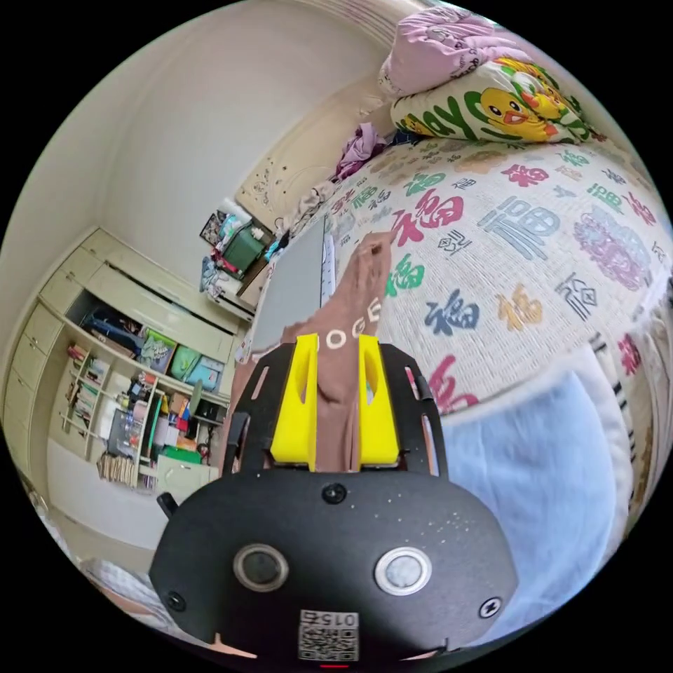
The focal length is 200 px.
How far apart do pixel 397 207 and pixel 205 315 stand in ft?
7.792

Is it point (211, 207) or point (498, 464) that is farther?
point (211, 207)

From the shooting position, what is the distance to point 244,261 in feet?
5.268

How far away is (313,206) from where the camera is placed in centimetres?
112.2

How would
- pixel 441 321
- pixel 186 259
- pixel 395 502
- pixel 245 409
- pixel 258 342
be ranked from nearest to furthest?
pixel 395 502 < pixel 245 409 < pixel 441 321 < pixel 258 342 < pixel 186 259

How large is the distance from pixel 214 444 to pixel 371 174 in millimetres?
2822

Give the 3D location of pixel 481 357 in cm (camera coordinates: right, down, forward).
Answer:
(17.7, 2.0, 20.8)

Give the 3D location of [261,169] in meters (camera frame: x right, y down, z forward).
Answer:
(-0.629, -1.416, 1.202)

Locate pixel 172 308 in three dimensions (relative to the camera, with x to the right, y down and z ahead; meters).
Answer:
(-1.878, -0.370, 1.774)

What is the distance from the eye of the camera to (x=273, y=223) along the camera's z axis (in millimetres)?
1529

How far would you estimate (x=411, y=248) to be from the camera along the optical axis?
0.379m

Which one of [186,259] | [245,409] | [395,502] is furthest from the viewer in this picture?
[186,259]

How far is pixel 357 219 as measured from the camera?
64.5 cm

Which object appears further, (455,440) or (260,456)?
(455,440)

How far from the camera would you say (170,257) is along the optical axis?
5.649 feet

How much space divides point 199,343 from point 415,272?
2.358 metres

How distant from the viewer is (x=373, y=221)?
55.6 centimetres

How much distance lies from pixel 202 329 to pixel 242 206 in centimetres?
142.1

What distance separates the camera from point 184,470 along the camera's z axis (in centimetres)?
130.7

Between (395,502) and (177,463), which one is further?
(177,463)

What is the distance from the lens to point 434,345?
26.0 cm

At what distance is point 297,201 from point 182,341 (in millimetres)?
1838

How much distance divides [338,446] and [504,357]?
260 mm
